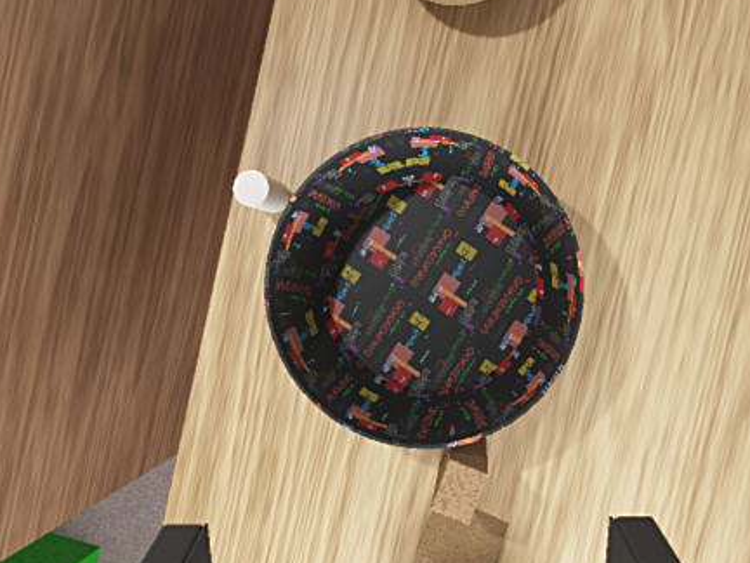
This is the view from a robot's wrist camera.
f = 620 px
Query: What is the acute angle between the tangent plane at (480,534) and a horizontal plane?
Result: about 12°
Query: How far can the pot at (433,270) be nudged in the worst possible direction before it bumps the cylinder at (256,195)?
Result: about 3.5 cm
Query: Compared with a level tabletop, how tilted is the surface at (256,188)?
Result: about 1°
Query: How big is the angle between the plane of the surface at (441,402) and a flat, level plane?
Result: about 68°
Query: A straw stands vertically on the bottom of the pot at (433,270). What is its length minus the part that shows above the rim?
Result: about 9.6 cm
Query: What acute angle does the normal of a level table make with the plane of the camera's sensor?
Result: about 80°
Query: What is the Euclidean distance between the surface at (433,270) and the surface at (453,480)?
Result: about 17.8 cm
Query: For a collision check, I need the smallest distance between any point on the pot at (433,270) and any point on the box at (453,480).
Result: about 0.7 cm
